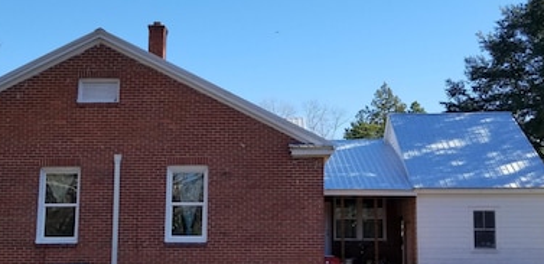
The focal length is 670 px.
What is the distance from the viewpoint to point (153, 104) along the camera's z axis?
14.5 m

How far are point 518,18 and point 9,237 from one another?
24.6m

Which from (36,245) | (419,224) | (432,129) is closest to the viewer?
(36,245)

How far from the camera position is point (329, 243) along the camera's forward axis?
21352 millimetres

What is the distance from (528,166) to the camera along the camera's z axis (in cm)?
2095

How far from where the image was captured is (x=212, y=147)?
1439 centimetres

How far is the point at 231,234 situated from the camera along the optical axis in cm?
1408

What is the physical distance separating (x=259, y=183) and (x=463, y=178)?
8432 millimetres

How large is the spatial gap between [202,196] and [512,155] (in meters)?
11.8

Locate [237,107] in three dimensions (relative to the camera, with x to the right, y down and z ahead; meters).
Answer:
(-0.76, -0.53, 14.54)

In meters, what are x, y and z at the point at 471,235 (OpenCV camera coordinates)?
(5.68, 2.98, 19.38)

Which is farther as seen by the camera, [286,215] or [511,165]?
[511,165]

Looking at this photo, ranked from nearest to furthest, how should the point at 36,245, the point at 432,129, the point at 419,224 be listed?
the point at 36,245
the point at 419,224
the point at 432,129

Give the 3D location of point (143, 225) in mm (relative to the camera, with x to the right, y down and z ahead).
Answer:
(-2730, 1992, 14005)

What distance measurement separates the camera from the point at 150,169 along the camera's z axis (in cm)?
1424

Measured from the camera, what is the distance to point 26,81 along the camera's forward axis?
14.4 meters

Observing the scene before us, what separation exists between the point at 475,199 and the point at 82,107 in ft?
38.0

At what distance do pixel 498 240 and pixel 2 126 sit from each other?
1381cm

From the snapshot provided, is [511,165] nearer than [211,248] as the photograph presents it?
No

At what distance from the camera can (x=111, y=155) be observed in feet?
46.8

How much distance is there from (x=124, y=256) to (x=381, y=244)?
10.3 m

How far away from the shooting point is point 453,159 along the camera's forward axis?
21.6 meters

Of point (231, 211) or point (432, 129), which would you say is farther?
point (432, 129)
